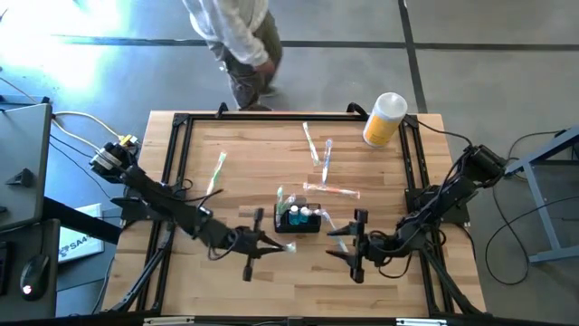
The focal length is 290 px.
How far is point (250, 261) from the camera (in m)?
0.720
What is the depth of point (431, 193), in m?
0.891
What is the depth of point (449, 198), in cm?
69.3
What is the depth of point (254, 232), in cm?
73.7
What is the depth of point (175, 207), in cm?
70.1
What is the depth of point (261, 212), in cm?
72.6
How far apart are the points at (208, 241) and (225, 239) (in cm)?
8.0
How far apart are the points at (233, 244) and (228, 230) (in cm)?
3.8
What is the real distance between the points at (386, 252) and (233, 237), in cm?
38.2
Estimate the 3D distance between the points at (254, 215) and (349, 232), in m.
0.242
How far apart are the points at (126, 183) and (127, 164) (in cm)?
9.2
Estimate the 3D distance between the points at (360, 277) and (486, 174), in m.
0.389
